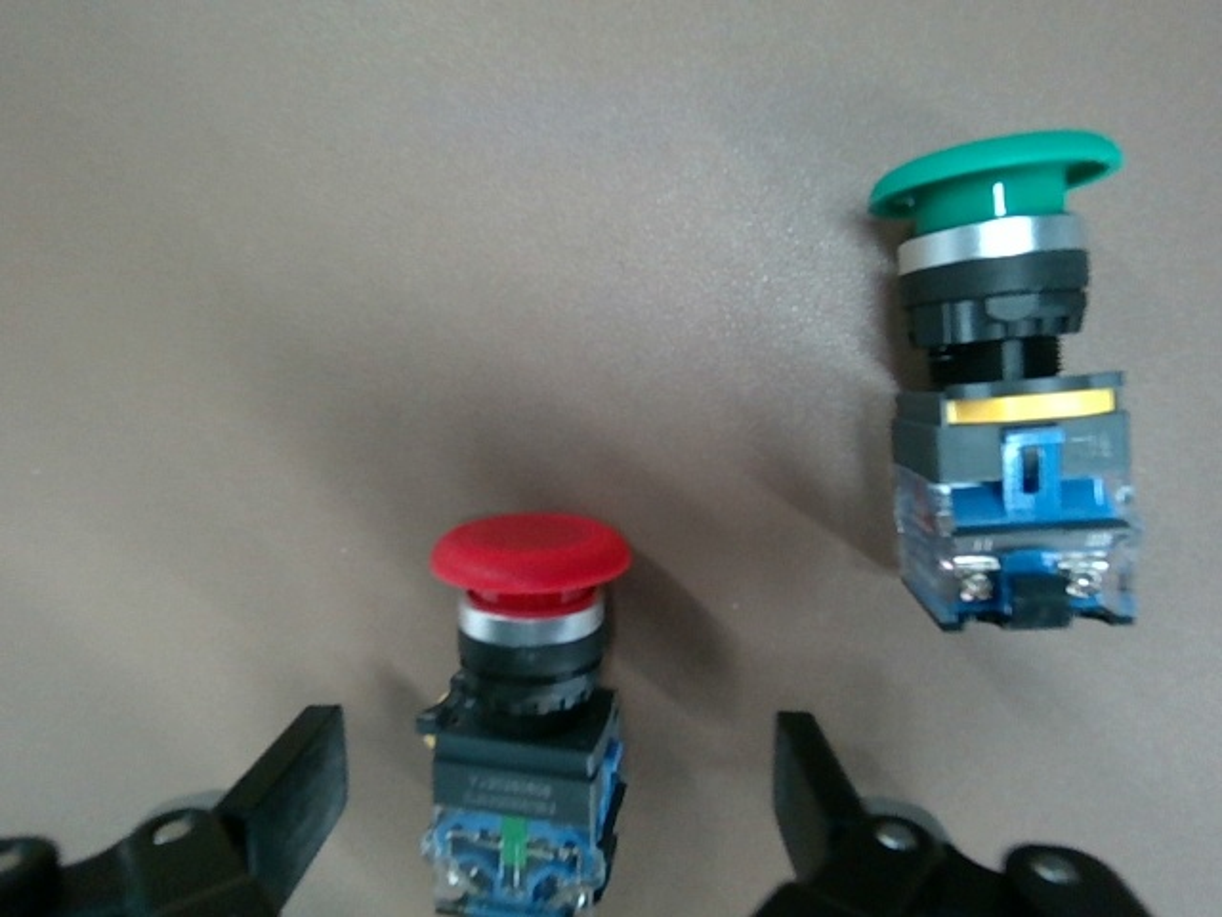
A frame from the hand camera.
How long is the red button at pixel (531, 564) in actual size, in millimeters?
I'd put the red button at pixel (531, 564) at 37 mm.
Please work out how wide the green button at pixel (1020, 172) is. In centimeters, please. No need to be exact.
That'd be about 1 cm.
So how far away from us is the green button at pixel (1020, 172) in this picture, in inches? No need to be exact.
Looks like 5 in.
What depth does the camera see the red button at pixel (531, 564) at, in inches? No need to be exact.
Its depth is about 5 in.
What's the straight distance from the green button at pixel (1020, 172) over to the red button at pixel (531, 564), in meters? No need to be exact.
About 0.10 m, straight-line.
